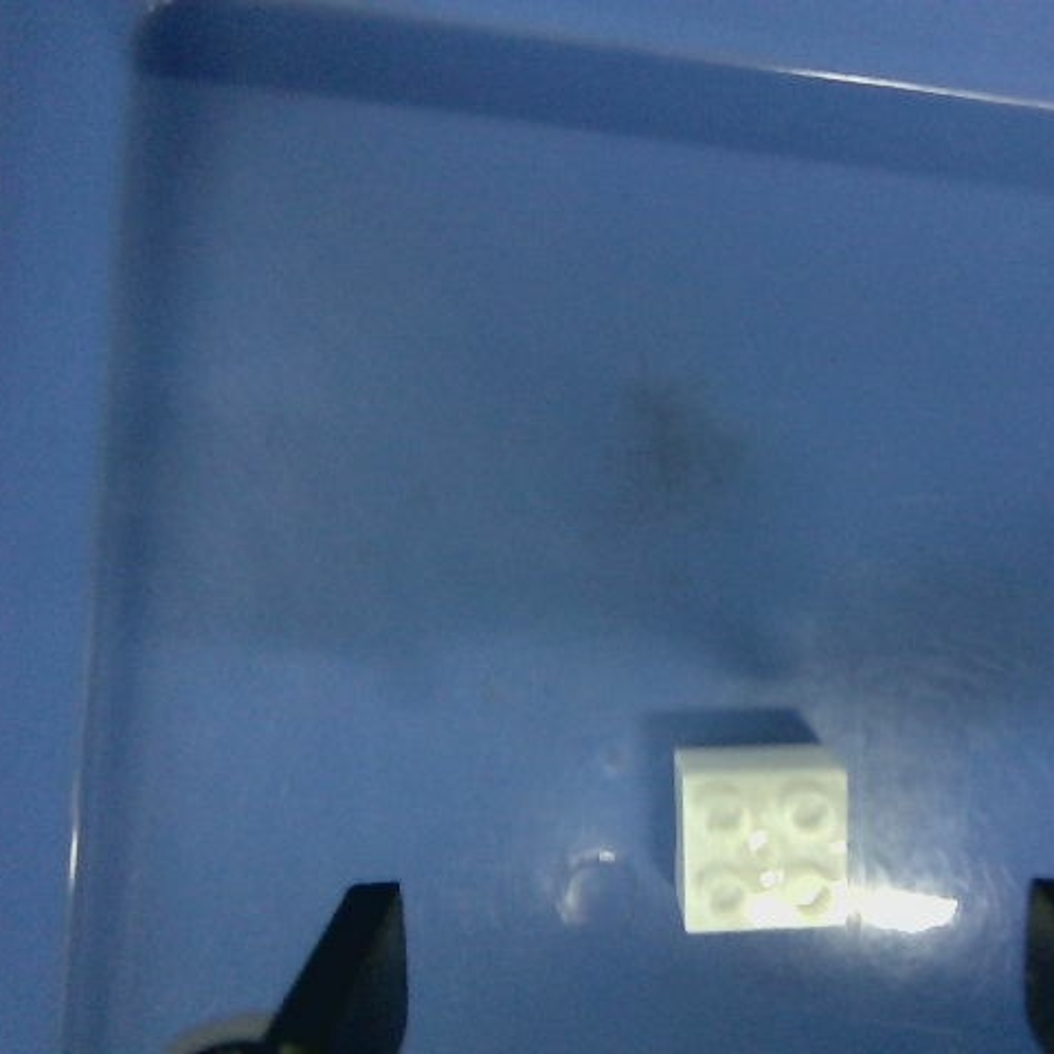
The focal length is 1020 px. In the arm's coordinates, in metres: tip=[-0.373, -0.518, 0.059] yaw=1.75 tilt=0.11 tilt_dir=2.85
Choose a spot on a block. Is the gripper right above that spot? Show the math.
Block: pixel (763, 811)
Going straight down, the gripper lands at: (692, 811)
Error right in the image ≈ 0.014 m
Error up in the image ≈ -0.001 m
Image right, in the arm's axes = (cos(yaw), sin(yaw)) = (cos(1.75), sin(1.75)) = (-0.178, 0.984)
Image up, in the arm's axes = (-sin(yaw), cos(yaw)) = (-0.984, -0.178)
Move = error right × image right + error up × image up = 0.014 × (-0.178, 0.984) + (-0.001) × (-0.984, -0.178) = (-0.002, 0.014) m
New position = tip + move = (-0.373, -0.518) + (-0.002, 0.014) = (-0.375, -0.504) m
Distance to move = √((-0.002)² + 0.014²) = 0.014 m
Lined up (within 0.02 m)? 0.014 < 0.02, so yes
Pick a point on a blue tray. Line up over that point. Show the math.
Blue tray: pixel (475, 405)
Going straight down, the gripper lands at: (692, 811)
Error right in the image ≈ -0.044 m
Error up in the image ≈ 0.085 m
Image right, in the arm's axes = (cos(yaw), sin(yaw)) = (cos(1.75), sin(1.75)) = (-0.178, 0.984)
Image up, in the arm's axes = (-sin(yaw), cos(yaw)) = (-0.984, -0.178)
Move = error right × image right + error up × image up = -0.044 × (-0.178, 0.984) + 0.085 × (-0.984, -0.178) = (-0.076, -0.058) m
New position = tip + move = (-0.373, -0.518) + (-0.076, -0.058) = (-0.449, -0.576) m
Distance to move = √((-0.076)² + (-0.058)²) = 0.096 m
Lined up before the move (within 0.02 m)? 0.096 ≥ 0.02, so no
